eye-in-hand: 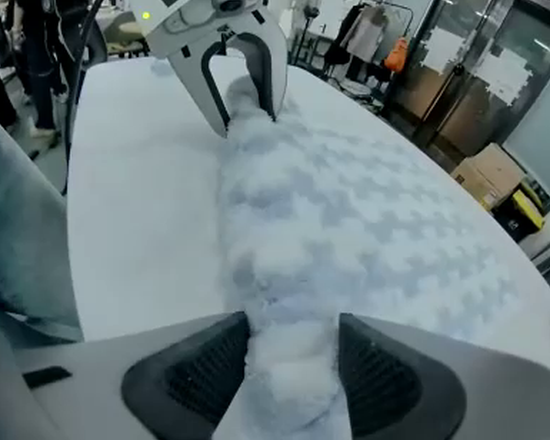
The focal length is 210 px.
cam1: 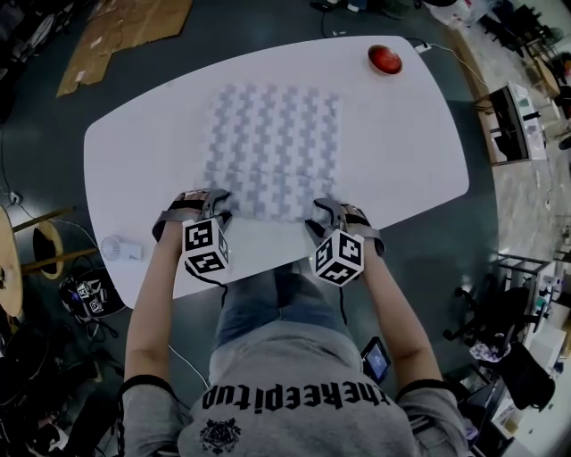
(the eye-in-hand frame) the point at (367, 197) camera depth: 8.6 inches.
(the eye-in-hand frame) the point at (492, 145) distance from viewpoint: 58.6 inches.
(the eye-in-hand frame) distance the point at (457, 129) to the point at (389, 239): 118.4 inches.
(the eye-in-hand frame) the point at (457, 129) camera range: 78.5 inches.
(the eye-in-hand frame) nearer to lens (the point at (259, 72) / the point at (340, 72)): The point at (259, 72).
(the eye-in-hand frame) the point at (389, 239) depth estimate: 7.3 inches.
